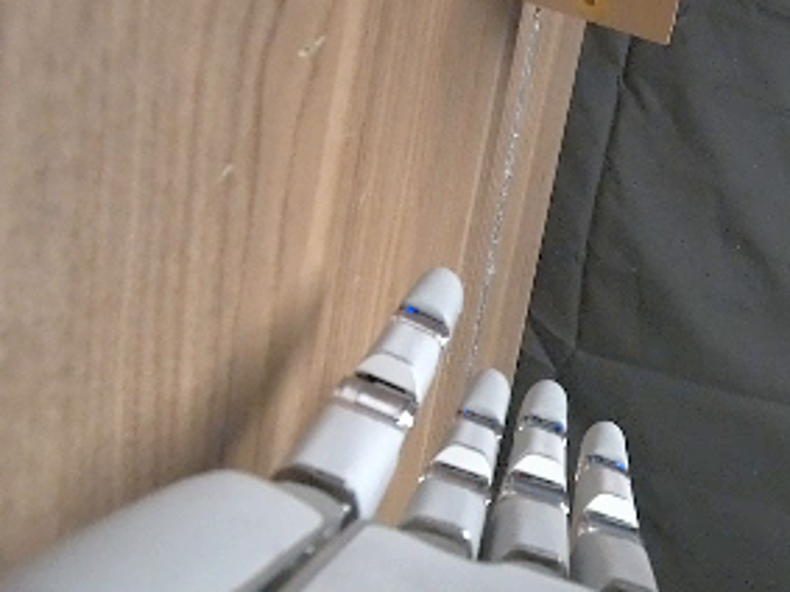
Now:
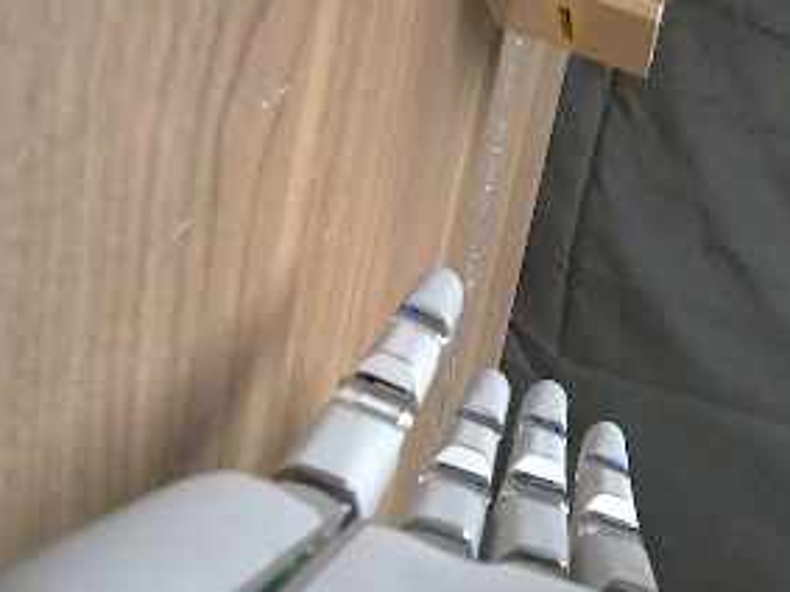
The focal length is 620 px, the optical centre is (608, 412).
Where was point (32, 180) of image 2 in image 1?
[86, 99]
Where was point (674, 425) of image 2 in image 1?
[691, 415]
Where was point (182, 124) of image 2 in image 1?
[226, 62]
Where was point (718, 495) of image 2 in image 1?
[740, 484]
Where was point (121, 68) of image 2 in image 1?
out of view
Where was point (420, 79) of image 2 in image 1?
[445, 49]
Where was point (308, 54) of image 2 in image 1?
[342, 7]
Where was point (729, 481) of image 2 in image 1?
[751, 470]
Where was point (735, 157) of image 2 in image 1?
[750, 143]
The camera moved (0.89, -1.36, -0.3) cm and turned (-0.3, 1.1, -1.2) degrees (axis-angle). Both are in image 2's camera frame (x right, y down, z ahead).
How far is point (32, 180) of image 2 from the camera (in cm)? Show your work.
Same point in image 1: (86, 99)
Lens distortion: small, but non-square pixels can throw off triangulation
Estimated depth ≈ 9.9 cm
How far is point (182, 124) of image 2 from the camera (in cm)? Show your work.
Same point in image 1: (226, 62)
Lens distortion: small, but non-square pixels can throw off triangulation
Estimated depth ≈ 12.8 cm
